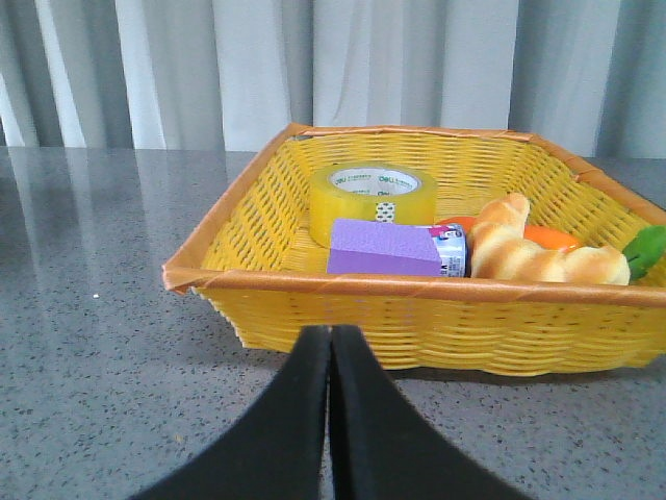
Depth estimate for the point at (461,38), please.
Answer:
Along the camera's viewing axis, the point at (461,38) is 0.675 m out.
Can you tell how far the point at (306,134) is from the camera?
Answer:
Along the camera's viewing axis, the point at (306,134) is 0.582 m out.
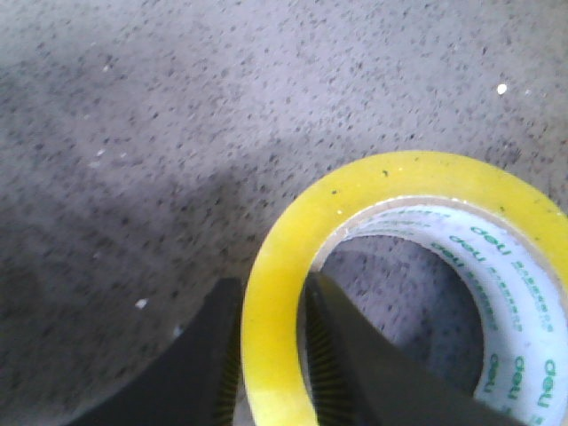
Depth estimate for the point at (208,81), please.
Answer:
Along the camera's viewing axis, the point at (208,81) is 0.193 m out.
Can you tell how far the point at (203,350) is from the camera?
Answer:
Along the camera's viewing axis, the point at (203,350) is 0.076 m out.
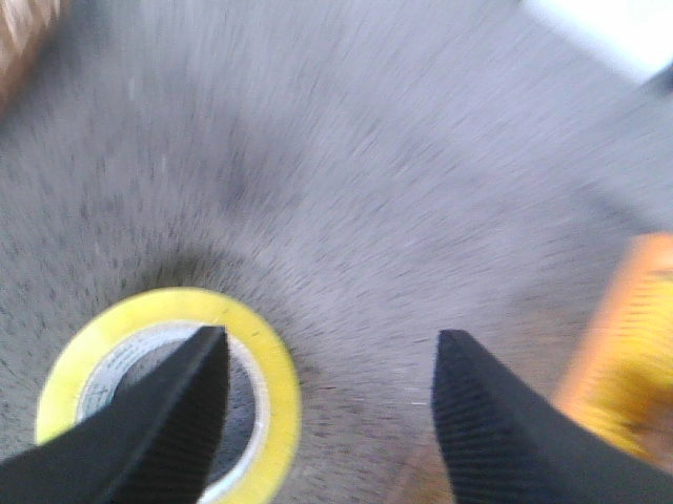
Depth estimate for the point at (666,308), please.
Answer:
Along the camera's viewing axis, the point at (666,308) is 0.267 m out.
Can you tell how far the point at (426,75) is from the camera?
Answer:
Along the camera's viewing axis, the point at (426,75) is 0.332 m out.
